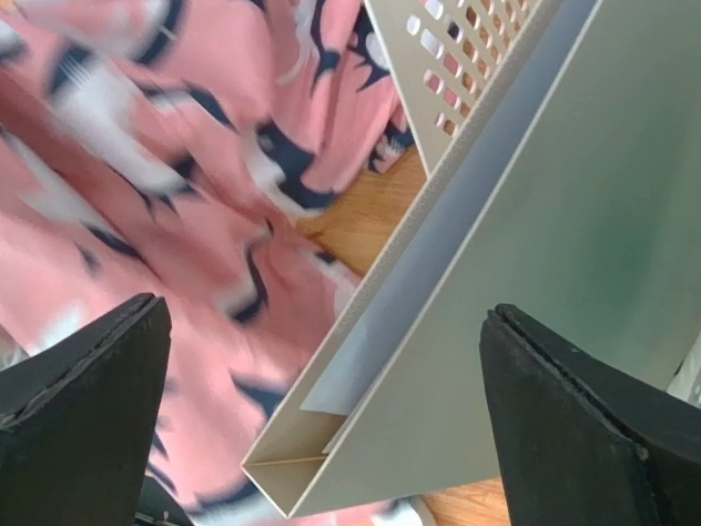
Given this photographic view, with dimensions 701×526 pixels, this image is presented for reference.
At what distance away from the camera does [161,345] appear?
147 millimetres

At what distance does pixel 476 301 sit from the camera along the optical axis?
0.597 feet

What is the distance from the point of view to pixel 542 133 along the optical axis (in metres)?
0.162

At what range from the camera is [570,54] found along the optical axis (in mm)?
156

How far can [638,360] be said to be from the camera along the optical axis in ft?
1.087

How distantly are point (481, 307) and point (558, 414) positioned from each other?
89mm

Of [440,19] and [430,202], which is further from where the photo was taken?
[440,19]

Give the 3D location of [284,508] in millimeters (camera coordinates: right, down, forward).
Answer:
(-17, 61, 180)

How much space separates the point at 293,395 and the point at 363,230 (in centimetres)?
31.5

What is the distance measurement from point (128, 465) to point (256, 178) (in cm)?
32.9

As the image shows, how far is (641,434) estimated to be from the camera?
81 mm

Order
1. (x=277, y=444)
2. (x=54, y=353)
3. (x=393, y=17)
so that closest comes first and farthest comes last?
(x=54, y=353), (x=277, y=444), (x=393, y=17)

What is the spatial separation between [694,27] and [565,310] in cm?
9.1

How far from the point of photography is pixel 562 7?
160 mm

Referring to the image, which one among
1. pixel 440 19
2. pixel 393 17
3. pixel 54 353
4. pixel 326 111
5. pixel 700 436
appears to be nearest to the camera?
pixel 700 436

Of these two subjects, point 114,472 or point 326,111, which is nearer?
point 114,472

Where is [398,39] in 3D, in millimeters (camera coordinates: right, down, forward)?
(18, -84, 267)

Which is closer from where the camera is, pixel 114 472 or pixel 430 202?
pixel 114 472

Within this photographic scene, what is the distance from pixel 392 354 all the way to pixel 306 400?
26mm

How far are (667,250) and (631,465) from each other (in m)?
0.234

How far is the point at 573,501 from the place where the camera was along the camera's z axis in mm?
93

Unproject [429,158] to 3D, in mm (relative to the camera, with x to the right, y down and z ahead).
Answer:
(38, -51, 347)

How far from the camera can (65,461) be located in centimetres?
9.5
